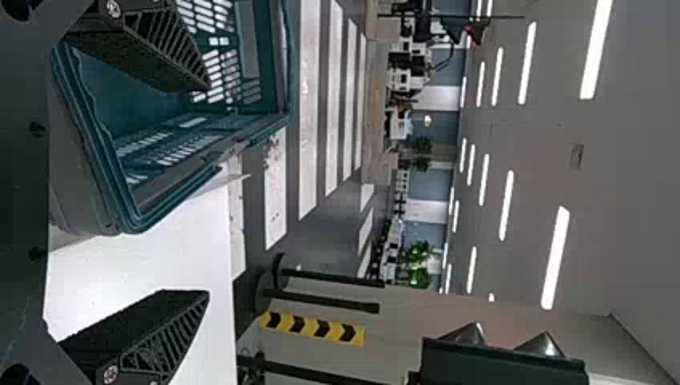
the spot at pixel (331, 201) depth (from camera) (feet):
14.8
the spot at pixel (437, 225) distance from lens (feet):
44.7
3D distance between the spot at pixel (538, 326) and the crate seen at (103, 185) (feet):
10.1
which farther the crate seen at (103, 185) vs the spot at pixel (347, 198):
spot at pixel (347, 198)
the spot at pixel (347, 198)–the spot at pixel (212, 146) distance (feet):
17.0
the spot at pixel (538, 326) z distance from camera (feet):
8.6
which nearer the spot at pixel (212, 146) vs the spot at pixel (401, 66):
spot at pixel (212, 146)
